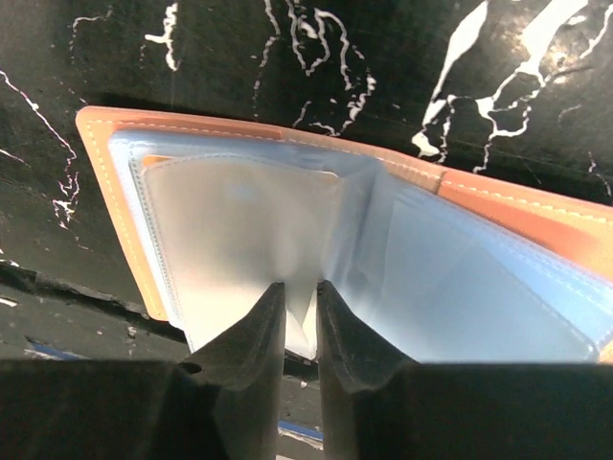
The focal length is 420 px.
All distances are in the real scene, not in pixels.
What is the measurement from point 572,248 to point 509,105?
44 millimetres

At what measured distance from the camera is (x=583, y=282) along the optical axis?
0.358 feet

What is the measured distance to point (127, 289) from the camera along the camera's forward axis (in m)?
0.186

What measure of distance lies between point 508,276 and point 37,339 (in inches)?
10.60

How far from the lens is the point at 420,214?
0.114 meters

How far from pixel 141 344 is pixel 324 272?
144mm

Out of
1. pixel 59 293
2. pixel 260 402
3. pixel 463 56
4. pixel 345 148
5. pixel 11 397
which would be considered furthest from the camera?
pixel 59 293

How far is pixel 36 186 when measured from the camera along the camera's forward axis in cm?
15.0

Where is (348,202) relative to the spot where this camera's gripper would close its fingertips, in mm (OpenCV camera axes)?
(14, -28, -31)

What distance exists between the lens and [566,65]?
3.46 inches

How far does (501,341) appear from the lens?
0.418 ft

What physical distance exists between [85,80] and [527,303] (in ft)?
0.455

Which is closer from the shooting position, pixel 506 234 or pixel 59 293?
pixel 506 234

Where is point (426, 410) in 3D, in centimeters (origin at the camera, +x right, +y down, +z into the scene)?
(0.9, 1.3, 3.1)

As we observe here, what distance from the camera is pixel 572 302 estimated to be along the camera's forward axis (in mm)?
113

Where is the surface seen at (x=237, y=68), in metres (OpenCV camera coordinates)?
(-0.017, -0.040, 0.103)

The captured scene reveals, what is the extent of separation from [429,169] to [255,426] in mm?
77

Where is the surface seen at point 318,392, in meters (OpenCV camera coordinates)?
(0.007, 0.089, 0.227)

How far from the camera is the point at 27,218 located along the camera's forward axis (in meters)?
0.164

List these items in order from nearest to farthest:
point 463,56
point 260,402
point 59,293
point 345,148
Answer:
1. point 260,402
2. point 463,56
3. point 345,148
4. point 59,293

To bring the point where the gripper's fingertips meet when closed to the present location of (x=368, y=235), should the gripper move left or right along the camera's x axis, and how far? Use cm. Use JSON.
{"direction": "right", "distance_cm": 2.1}

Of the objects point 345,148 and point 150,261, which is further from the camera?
point 150,261

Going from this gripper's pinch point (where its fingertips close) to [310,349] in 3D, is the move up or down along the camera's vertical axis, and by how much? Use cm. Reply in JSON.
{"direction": "down", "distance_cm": 2.8}

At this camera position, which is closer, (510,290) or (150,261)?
(510,290)

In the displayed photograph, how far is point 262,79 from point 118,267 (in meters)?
0.113

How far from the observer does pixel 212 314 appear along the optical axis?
166 millimetres

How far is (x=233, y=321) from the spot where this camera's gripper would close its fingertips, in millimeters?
35
